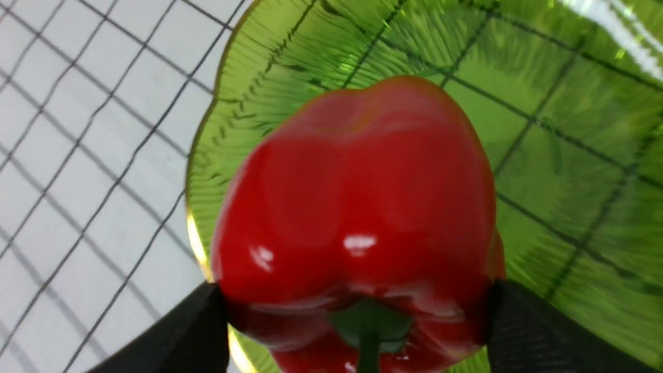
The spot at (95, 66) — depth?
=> 0.339 metres
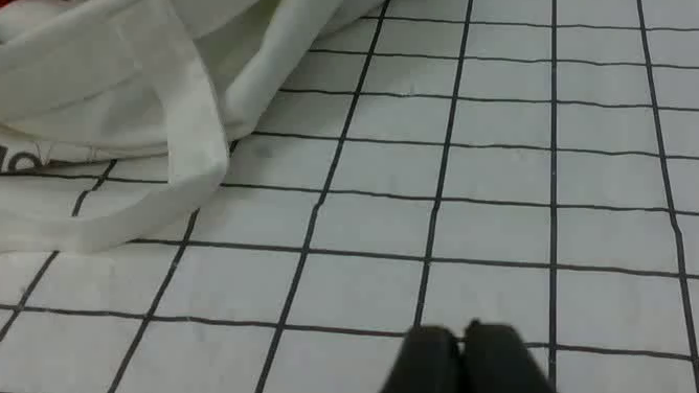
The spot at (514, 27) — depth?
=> 0.502 metres
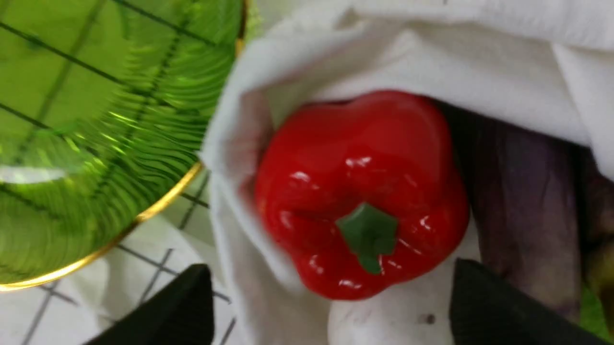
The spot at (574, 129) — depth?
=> 0.156 metres
